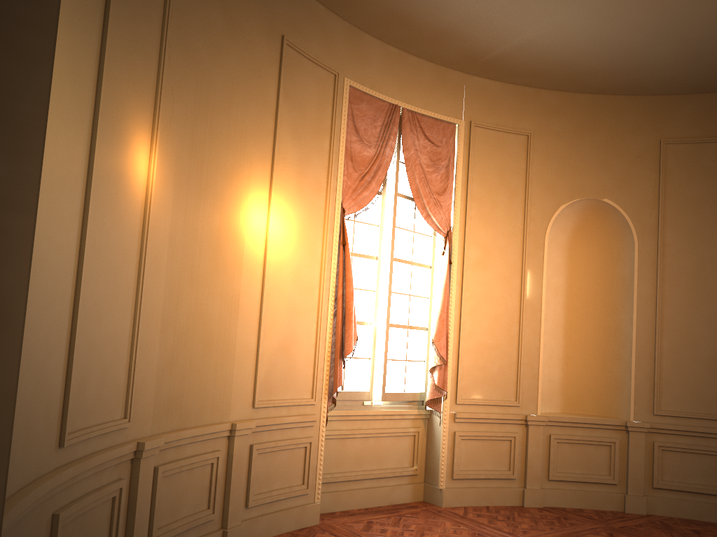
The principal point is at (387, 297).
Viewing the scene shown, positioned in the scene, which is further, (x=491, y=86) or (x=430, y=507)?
(x=491, y=86)

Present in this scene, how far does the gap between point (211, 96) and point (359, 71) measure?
6.25 feet

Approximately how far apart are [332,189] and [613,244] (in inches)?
128

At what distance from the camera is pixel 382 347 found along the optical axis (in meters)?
5.72

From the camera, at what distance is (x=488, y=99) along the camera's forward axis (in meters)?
6.32

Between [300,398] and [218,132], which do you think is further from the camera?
[300,398]

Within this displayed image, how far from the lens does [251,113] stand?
4.41 meters

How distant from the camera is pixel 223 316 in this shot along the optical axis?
13.7 ft

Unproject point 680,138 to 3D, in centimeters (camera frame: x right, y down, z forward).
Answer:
(302, -163, 637)

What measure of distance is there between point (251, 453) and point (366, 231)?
7.62 ft

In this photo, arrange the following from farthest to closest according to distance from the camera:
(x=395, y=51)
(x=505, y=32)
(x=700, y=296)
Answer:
(x=700, y=296) > (x=395, y=51) > (x=505, y=32)

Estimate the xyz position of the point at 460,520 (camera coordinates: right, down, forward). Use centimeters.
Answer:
(64, 196, 543)

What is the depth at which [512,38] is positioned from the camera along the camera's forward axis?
550 cm

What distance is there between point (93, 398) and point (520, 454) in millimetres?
4393

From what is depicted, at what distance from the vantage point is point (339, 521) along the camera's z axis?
515cm

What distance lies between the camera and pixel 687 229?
6270 millimetres

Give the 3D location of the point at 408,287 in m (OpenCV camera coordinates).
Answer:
(0.21, -0.09, 5.98)

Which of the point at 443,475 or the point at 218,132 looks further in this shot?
the point at 443,475

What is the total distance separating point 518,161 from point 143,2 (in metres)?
4.14

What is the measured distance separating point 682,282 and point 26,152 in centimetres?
651

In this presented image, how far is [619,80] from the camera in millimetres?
6194

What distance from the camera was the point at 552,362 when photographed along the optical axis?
667cm

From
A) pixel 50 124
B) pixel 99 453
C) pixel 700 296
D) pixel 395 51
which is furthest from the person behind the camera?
pixel 700 296
